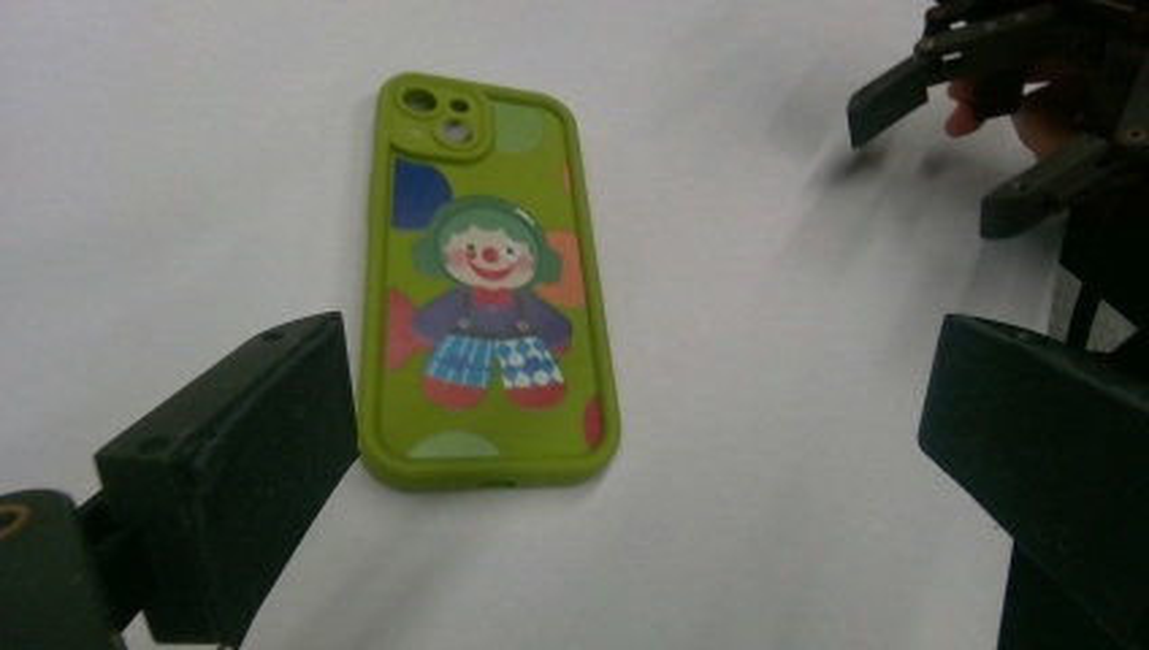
The phone case less wide than 20 cm?
(a) No (b) Yes
-> (b)
the depth at the phone case?
(a) 17.1 cm (b) 35.8 cm
-> (a)
